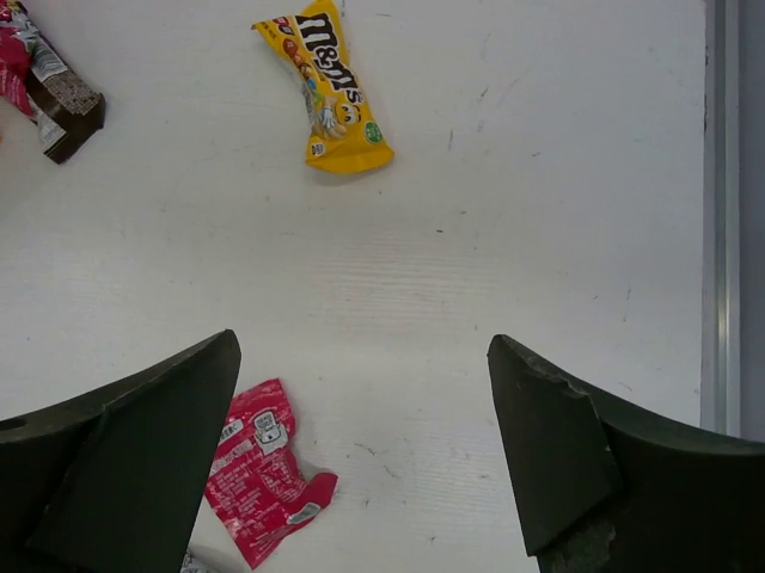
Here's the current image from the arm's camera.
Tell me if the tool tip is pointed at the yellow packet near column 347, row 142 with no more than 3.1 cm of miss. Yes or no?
No
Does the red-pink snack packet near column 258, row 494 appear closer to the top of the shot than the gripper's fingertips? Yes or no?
No
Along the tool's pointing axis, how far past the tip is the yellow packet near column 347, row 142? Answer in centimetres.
About 20.1 cm
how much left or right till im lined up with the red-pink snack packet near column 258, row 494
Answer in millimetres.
Left by 76 mm
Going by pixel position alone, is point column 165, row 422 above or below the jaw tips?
Below
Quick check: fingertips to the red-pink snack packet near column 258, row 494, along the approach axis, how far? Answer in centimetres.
About 0.9 cm
